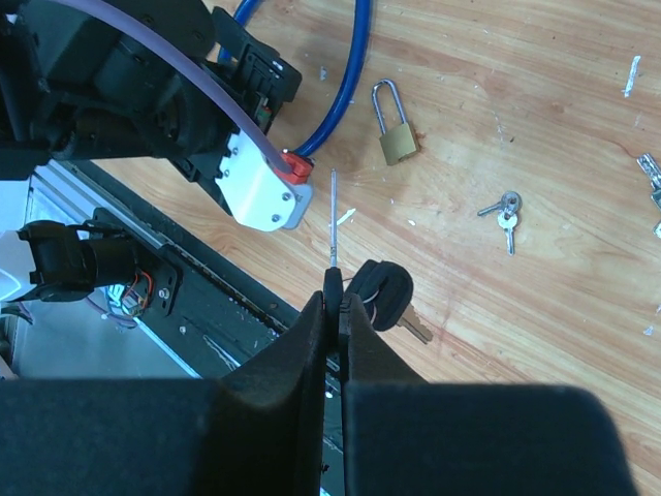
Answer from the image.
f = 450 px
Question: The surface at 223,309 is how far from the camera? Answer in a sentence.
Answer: Seen from the camera, the surface at 223,309 lies at a depth of 528 mm.

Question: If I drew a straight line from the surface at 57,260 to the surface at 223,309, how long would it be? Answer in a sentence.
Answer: Going straight from the surface at 57,260 to the surface at 223,309 covers 185 mm.

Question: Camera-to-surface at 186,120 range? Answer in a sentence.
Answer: Seen from the camera, the surface at 186,120 lies at a depth of 288 mm.

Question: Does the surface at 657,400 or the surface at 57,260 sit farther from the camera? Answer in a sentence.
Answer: Measured from the camera, the farther of the surface at 657,400 and the surface at 57,260 is the surface at 57,260.

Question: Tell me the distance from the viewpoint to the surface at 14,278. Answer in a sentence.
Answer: Along the camera's viewing axis, the surface at 14,278 is 461 mm out.

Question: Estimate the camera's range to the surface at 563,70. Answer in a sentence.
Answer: The camera's distance to the surface at 563,70 comes out to 301 mm.

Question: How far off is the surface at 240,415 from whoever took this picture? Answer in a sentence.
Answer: The distance between the lens and the surface at 240,415 is 43 mm.

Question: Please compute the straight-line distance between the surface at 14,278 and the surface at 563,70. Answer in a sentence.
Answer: The Euclidean distance from the surface at 14,278 to the surface at 563,70 measures 529 mm.

